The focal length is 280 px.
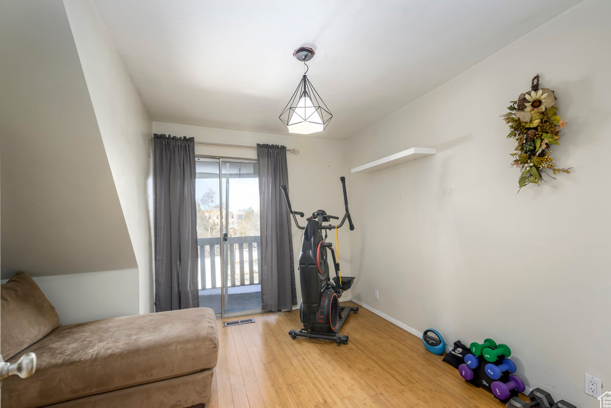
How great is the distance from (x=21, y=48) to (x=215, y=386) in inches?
94.9

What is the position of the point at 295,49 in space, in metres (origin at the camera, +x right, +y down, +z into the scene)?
(-0.08, -1.14, 2.10)

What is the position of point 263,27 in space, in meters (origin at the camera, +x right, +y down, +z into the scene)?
(-0.28, -1.15, 1.86)

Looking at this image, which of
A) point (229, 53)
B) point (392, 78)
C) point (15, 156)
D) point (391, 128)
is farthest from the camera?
point (391, 128)

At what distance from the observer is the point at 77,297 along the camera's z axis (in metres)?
2.43

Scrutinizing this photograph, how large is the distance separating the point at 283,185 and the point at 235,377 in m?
2.05

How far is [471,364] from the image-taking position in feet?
6.99

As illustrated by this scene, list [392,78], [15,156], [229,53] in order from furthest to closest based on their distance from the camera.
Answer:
[392,78], [229,53], [15,156]

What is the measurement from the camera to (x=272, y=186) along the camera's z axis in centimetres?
393

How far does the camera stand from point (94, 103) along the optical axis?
5.26ft

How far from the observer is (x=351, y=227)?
3.43m

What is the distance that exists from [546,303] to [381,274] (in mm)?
1892

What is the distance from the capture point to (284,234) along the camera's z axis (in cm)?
395

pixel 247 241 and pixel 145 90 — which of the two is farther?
pixel 247 241

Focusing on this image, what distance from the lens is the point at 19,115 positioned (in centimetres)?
150

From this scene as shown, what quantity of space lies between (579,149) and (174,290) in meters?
3.88

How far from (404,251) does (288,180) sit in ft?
6.15

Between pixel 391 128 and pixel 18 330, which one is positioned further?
pixel 391 128

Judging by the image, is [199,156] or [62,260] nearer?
[62,260]

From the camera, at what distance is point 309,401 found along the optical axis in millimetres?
2013

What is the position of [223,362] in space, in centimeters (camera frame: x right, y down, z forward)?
(-75, 146, 260)

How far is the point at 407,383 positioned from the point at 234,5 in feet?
9.45

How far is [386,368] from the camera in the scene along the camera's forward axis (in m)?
2.41
